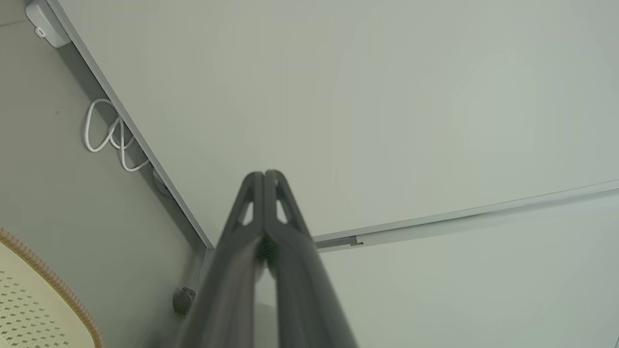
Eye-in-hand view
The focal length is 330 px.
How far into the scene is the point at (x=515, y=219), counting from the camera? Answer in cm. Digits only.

91.2

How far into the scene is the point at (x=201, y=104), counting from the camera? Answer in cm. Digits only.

69.5

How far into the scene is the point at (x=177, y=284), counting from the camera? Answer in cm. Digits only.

89.0

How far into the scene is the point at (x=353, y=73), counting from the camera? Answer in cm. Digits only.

67.0

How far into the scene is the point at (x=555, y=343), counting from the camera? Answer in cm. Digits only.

120.9

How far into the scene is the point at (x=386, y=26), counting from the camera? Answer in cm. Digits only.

61.7

